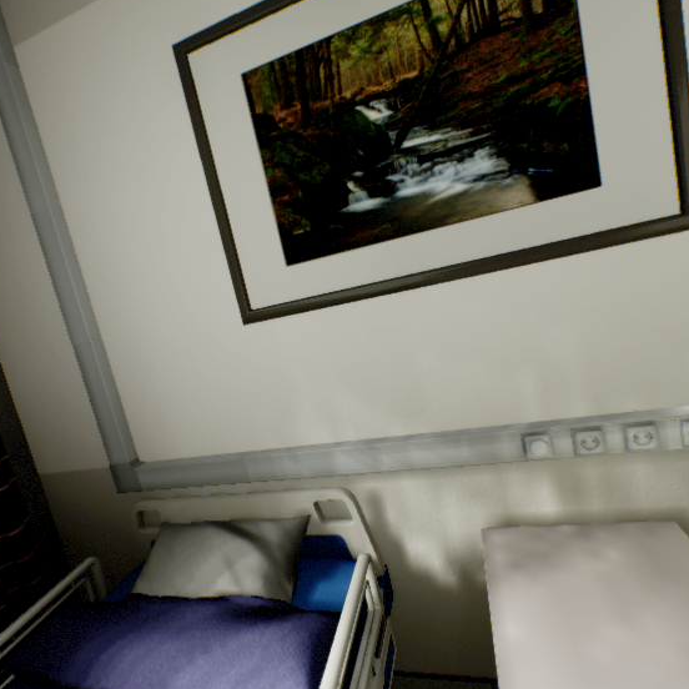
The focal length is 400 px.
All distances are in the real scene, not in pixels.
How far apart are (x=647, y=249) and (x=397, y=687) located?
168cm

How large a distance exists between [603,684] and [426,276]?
3.14ft

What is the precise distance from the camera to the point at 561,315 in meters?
1.12

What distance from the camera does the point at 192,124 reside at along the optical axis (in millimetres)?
1260

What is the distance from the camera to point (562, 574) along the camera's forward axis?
3.32 feet

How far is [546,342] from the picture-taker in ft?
3.75

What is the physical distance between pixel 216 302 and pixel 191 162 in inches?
18.4

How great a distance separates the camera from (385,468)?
1.29 metres

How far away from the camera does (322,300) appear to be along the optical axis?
1.26 metres

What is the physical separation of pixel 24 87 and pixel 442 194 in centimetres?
154

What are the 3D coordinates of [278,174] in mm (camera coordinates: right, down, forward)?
(-205, -530, 1239)

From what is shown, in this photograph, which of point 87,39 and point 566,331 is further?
point 87,39

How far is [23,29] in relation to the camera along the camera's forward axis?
1.38 m

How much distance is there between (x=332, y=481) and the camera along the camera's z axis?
4.63 ft

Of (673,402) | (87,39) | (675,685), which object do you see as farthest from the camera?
(87,39)

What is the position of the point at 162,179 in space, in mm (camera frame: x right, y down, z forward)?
(-621, -565, 1356)

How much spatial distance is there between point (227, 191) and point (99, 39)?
2.23 feet

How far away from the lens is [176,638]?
1.03 m

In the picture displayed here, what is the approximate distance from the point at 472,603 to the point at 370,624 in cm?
47

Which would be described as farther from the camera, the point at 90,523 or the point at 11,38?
the point at 90,523

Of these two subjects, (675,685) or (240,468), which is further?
(240,468)

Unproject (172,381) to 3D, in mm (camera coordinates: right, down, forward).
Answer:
(-650, 140, 1506)

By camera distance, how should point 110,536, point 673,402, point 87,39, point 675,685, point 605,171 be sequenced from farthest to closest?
point 110,536 > point 87,39 > point 673,402 > point 605,171 > point 675,685
